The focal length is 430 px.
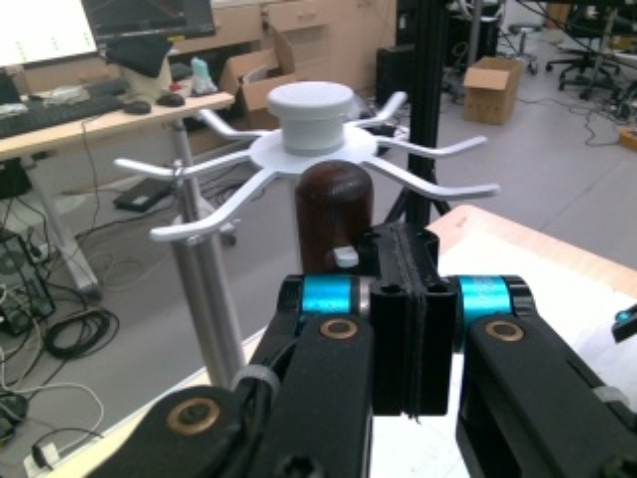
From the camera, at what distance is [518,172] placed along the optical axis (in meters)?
2.348

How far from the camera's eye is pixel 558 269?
2.312 feet

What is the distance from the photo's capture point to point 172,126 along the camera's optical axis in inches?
75.10

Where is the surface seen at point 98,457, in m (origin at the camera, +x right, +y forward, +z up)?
(-0.251, 0.514, -0.250)

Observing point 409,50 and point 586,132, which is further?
point 409,50

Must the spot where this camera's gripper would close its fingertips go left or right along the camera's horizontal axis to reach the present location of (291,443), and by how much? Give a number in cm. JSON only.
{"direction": "left", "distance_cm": 2.2}

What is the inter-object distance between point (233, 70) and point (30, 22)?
1171 mm

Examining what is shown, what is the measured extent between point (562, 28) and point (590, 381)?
4.749 m

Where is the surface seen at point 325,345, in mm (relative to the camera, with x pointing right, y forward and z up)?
(1, 67, -17)

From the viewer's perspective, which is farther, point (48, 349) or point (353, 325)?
point (48, 349)

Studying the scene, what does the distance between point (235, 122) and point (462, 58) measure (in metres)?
2.171

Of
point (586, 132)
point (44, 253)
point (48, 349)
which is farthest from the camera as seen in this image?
point (586, 132)

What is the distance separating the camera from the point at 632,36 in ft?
11.680

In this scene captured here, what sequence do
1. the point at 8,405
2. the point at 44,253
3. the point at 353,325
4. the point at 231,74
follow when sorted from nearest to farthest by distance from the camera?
the point at 353,325
the point at 8,405
the point at 44,253
the point at 231,74

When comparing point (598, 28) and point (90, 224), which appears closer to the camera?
point (90, 224)

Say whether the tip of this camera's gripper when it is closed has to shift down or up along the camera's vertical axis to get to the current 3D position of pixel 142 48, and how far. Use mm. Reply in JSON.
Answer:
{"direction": "up", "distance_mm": 674}

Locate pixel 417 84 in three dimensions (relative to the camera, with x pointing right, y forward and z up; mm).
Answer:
(350, 1503, 546)

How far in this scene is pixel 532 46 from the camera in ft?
13.515

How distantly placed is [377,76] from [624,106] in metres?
1.839

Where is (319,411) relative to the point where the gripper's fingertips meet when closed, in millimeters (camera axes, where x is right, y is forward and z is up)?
(-19, -58, -14)

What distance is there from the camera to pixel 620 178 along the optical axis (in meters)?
2.217

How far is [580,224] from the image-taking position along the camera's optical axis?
189.3 cm

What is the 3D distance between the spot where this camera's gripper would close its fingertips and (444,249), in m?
0.704

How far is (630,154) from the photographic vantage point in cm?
245.2

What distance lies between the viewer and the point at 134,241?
200.1 centimetres

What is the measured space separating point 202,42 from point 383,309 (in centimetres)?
273.1

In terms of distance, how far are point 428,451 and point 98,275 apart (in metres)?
1.685
